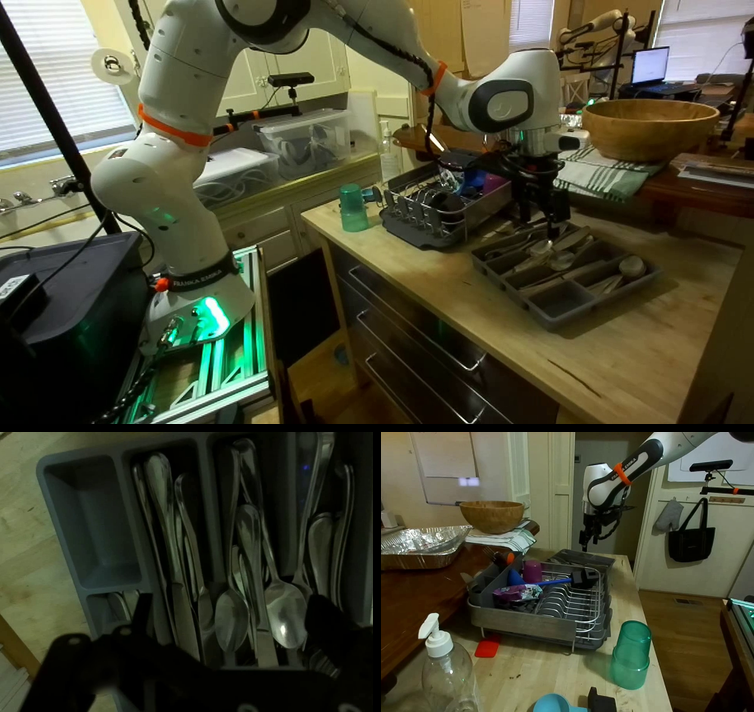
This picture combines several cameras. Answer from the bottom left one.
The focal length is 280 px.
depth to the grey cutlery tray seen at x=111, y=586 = 26.0 centimeters
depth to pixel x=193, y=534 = 26.1 centimeters
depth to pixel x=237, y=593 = 27.8 centimeters
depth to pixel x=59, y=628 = 33.9 centimeters
